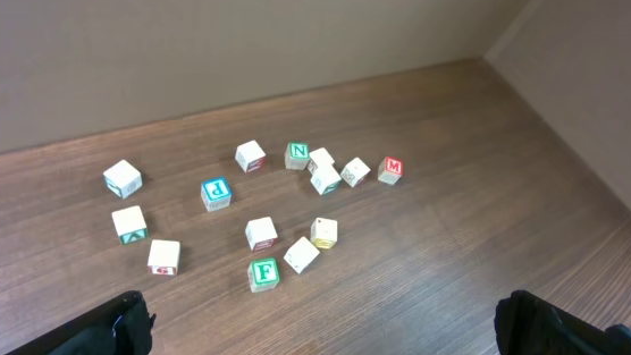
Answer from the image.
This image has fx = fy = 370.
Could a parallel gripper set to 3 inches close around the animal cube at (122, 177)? yes
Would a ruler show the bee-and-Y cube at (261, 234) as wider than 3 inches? no
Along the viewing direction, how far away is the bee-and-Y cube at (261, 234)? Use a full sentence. The range from the camera to the bee-and-Y cube at (261, 234) is 18.2 inches.
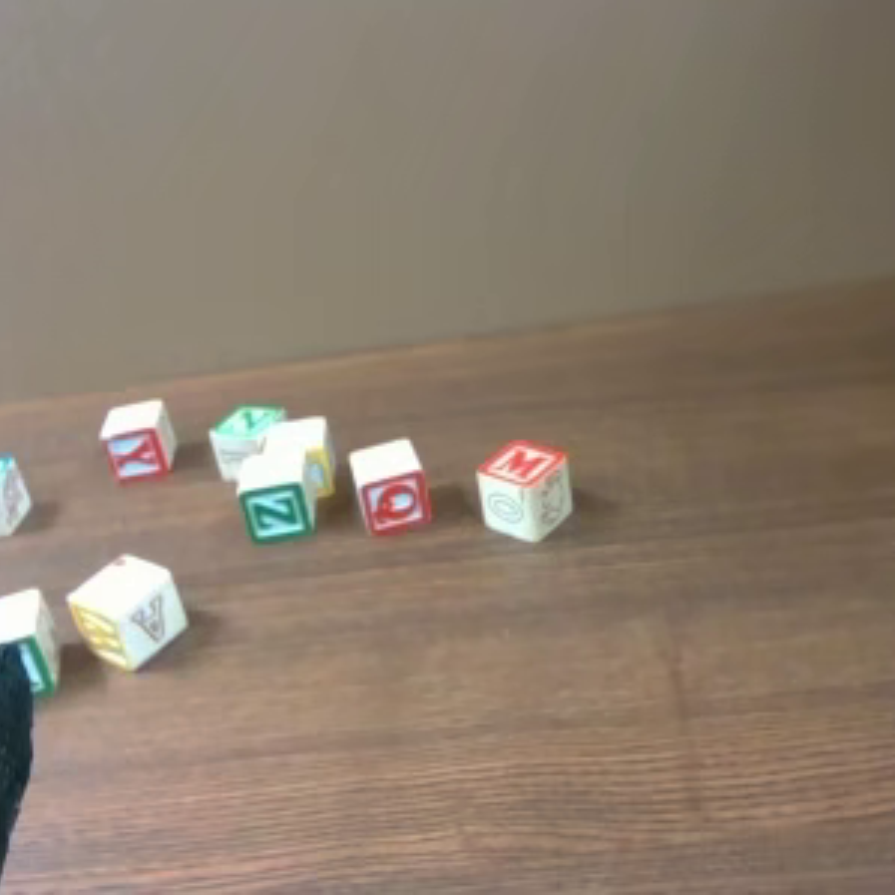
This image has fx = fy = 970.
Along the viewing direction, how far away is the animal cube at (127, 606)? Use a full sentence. The range from the camera to the animal cube at (127, 606) is 15.0 inches.
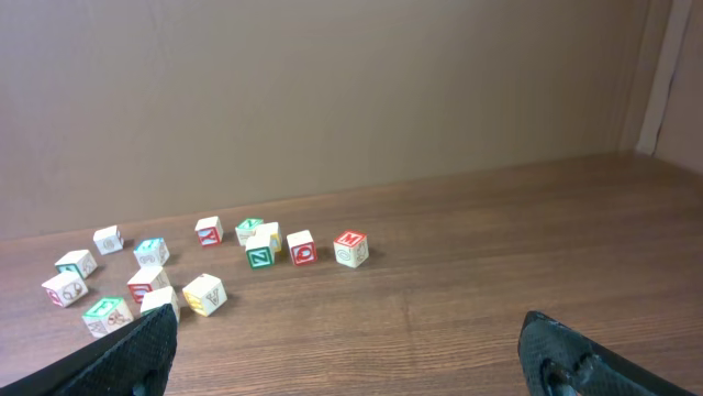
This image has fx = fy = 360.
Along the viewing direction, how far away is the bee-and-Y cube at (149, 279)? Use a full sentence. The range from the camera to the bee-and-Y cube at (149, 279) is 16.2 inches.
